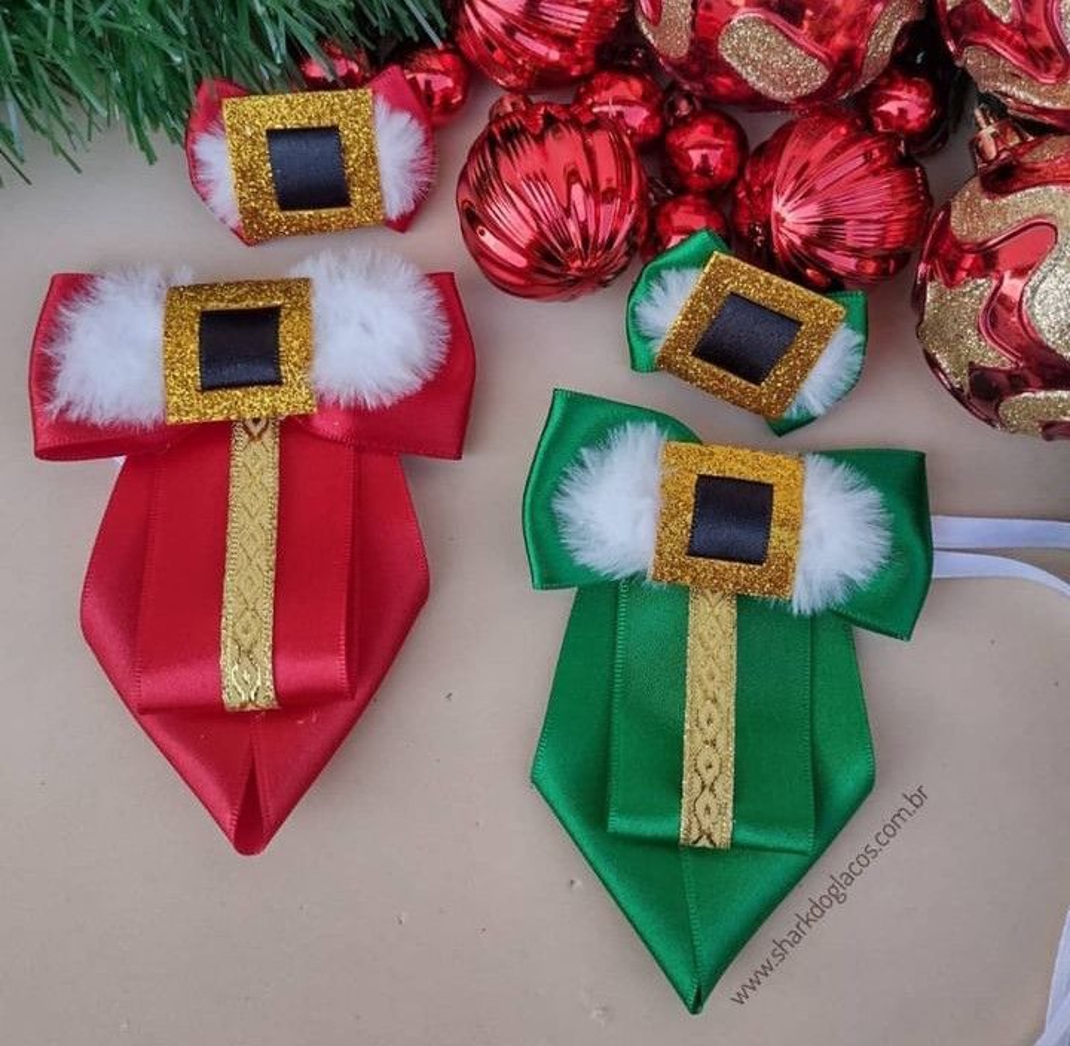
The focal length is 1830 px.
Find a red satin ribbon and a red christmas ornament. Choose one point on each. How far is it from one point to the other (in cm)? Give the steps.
Red satin ribbon: at (315, 578), depth ≈ 41.5 cm
Red christmas ornament: at (831, 202), depth ≈ 40.3 cm
Offset across the image ≈ 14.2 cm
Depth offset = 41.5 - 40.3 = 1.2 cm
Straight-line distance = √(offset across the image² + depth offset²) = √(14.2² + 1.2²) = 14.3 cm
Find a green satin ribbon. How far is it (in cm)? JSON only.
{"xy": [648, 699], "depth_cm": 42.3}
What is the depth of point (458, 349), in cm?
42.2
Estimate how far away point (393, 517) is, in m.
0.427
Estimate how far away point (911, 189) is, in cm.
40.7
